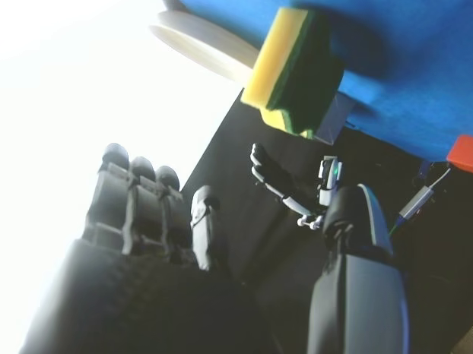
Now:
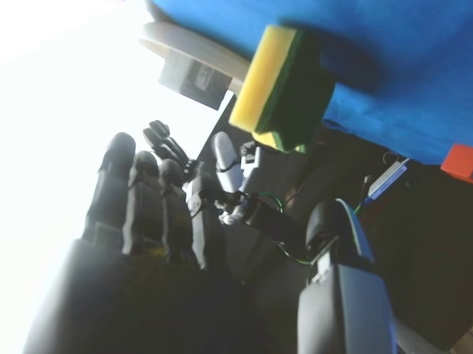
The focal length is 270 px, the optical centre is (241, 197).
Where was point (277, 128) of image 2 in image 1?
[288, 106]
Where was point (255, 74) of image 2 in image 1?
[267, 53]
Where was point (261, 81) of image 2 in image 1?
[274, 59]
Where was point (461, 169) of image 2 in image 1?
[467, 159]
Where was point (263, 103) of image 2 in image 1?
[275, 80]
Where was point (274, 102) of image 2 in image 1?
[285, 79]
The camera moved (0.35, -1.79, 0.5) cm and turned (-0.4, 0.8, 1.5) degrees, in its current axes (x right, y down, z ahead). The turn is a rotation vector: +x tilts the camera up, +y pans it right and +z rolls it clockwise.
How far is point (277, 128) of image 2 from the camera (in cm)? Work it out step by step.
Match in image 1: (288, 106)
Lens distortion: small
With the camera's turn undone = (288, 106) rotated by (0.4, -0.8, -1.5) degrees = (282, 103)
Disparity in y = 103 − 128 = -25 px
Pixels from centre = 103 − 197 = -94 px
Depth = (focal length × move down − pixels from centre × move ahead) / disparity = (270 × (-1.79) − (-94) × 0.5) / (-25) = (-483.3 − (-47)) / (-25) = -436.3 / (-25) = 17.5 cm
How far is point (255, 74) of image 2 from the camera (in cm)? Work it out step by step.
Match in image 1: (267, 53)
Lens distortion: too large to triangulate
Estimated depth ≈ 15.7 cm
